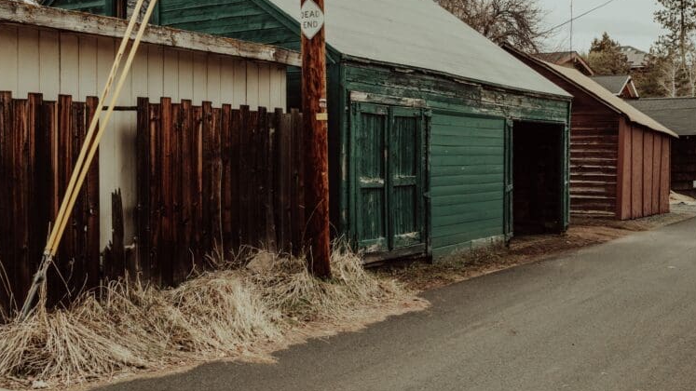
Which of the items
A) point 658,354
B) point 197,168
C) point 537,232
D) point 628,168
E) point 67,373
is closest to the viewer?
point 67,373

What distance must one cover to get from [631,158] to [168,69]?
16330 millimetres

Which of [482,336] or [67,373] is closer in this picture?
[67,373]

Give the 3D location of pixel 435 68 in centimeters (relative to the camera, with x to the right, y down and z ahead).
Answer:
(127, -185, 1184)

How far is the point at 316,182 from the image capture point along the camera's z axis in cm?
844

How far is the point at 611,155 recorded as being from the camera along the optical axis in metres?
21.1

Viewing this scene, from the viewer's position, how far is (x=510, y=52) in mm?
21294

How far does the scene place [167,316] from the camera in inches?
263

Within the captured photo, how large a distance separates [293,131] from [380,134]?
185cm

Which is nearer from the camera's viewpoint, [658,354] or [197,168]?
[658,354]

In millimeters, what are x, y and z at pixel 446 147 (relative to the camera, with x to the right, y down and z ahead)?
(1484, -725, 12312)

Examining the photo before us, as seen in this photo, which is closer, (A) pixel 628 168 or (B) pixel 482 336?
(B) pixel 482 336

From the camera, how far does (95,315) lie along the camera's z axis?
6.45m

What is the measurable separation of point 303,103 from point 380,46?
131 inches

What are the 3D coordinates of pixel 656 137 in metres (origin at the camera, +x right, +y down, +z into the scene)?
(9.24, -1.75, 24.66)

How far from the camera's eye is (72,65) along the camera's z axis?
724 cm

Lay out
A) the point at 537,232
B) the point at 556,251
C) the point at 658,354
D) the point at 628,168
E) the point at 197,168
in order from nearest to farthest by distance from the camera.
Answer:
the point at 658,354, the point at 197,168, the point at 556,251, the point at 537,232, the point at 628,168

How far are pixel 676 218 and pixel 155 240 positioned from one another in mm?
17919

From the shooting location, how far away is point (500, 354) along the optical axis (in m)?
6.57

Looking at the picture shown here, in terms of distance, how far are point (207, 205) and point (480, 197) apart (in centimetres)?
645

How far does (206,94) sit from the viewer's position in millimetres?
8628

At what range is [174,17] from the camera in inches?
475

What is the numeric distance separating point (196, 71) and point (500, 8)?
27.6m
